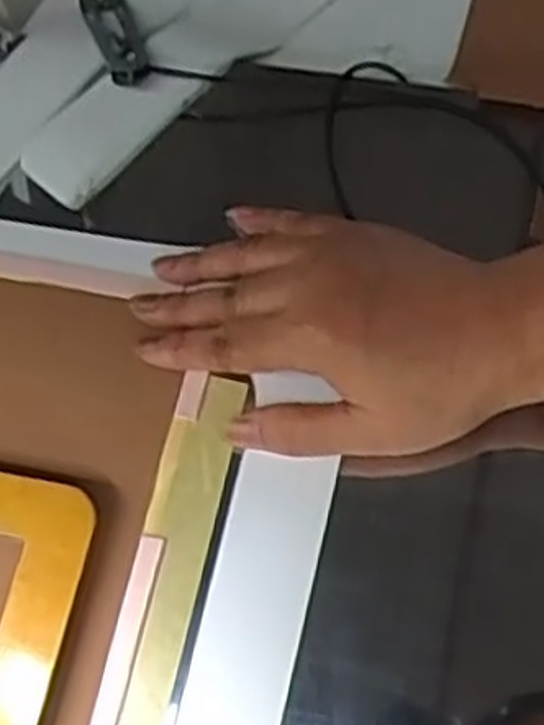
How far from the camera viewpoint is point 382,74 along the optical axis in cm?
50.8

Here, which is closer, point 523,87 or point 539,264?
point 539,264

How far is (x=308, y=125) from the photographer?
515 millimetres

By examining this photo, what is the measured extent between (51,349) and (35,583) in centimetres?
11.1

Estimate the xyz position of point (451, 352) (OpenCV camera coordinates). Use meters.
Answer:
(0.069, -0.003, 0.392)

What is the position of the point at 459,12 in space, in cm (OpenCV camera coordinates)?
(9.9, -18.1, 55.9)

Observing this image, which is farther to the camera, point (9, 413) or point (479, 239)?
point (479, 239)

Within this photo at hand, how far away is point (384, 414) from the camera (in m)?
0.400

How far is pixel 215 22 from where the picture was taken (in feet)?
1.761

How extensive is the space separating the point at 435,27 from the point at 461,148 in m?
0.091

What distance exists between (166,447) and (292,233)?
0.106m

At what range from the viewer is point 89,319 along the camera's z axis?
1.512 ft

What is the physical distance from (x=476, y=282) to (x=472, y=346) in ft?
0.093

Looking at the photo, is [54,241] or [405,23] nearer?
[54,241]

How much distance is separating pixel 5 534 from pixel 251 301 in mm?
134

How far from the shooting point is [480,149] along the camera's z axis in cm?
49.9

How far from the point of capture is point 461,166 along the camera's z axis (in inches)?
19.95

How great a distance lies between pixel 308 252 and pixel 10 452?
15.2 cm

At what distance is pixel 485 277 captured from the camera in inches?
15.98

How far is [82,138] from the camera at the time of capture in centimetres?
49.8

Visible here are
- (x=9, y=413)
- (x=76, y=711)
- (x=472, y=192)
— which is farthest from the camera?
(x=472, y=192)

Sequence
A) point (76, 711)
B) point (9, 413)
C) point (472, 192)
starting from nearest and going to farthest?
point (76, 711), point (9, 413), point (472, 192)

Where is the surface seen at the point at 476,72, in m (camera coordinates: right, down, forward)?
(0.095, -0.133, 0.494)
